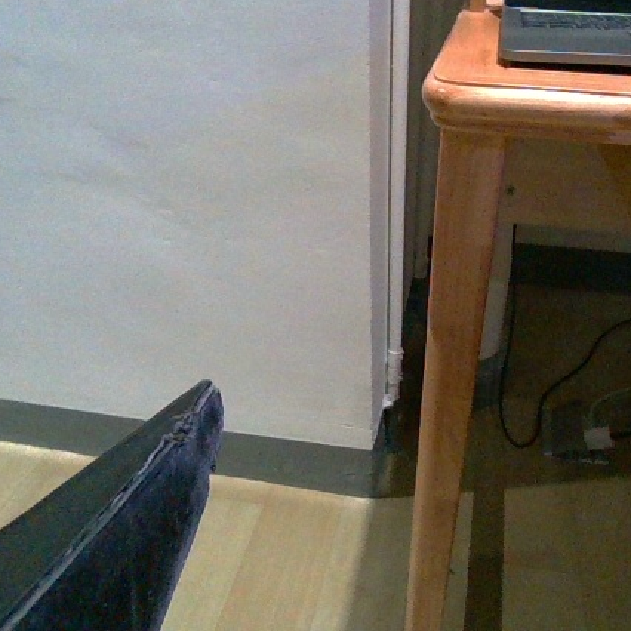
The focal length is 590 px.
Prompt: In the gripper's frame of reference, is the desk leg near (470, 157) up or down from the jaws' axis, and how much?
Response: Down: 3.9 cm

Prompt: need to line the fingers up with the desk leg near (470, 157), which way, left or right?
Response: Right

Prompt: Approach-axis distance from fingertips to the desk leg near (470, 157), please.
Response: 25.7 cm

